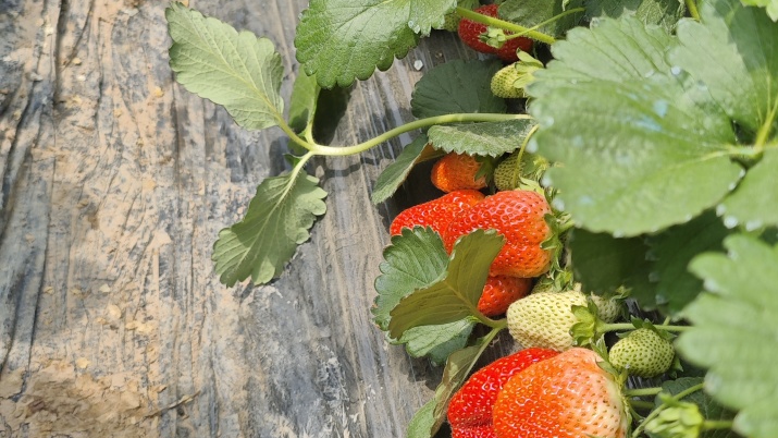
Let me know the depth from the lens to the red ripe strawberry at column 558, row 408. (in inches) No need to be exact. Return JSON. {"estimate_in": 19}
